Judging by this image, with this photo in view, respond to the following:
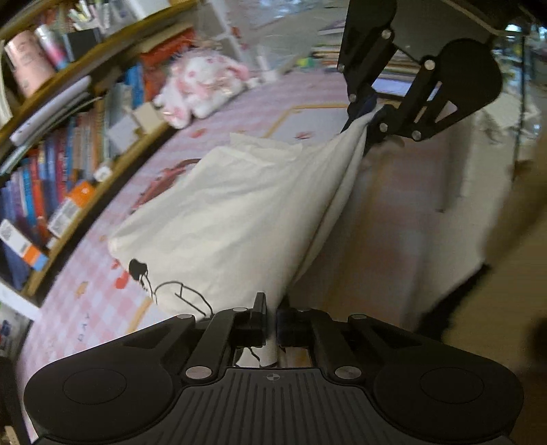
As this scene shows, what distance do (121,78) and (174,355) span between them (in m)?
0.763

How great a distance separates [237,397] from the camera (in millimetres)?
51

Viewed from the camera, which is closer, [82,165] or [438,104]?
[438,104]

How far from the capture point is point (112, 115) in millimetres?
501

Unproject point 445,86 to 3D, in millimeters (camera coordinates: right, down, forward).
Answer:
(104, -91, 109)

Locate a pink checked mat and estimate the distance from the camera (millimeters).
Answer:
(102, 301), 298 millimeters

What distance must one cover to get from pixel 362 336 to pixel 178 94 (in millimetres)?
625

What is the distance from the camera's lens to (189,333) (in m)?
0.084

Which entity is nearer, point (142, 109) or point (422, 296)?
point (422, 296)

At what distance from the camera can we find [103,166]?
0.486 m

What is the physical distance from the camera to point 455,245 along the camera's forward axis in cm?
18.0

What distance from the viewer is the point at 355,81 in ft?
0.522

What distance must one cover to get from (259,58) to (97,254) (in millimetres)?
591

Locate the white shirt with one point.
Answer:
(232, 212)

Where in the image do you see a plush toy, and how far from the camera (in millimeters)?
(201, 86), 515 millimeters

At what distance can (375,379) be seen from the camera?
5.5 cm

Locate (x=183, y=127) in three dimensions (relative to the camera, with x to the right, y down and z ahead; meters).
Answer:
(-0.225, -0.267, 0.560)

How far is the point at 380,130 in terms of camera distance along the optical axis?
16.0 centimetres

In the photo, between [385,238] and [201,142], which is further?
[201,142]

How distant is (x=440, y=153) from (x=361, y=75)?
16.3cm
